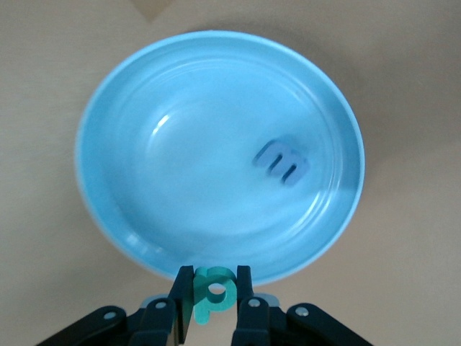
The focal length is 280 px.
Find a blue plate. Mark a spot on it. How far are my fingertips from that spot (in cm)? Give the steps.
Where the fingertips would meet: pixel (215, 281), depth ~ 16.4 cm
Blue plate: pixel (143, 166), depth ~ 21.2 cm
Forward = object depth - fingertip depth = 21.2 - 16.4 = 4.8 cm
Right of the fingertips ~ -5.7 cm
Down from the fingertips ~ -7.0 cm
Straight-line distance = sqrt(forward**2 + right**2 + down**2) = sqrt(4.8**2 + (-5.7)**2 + (-7.0)**2) = 10.2 cm
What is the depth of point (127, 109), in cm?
18.7
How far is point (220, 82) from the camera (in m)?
0.18
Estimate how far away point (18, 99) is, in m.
0.20
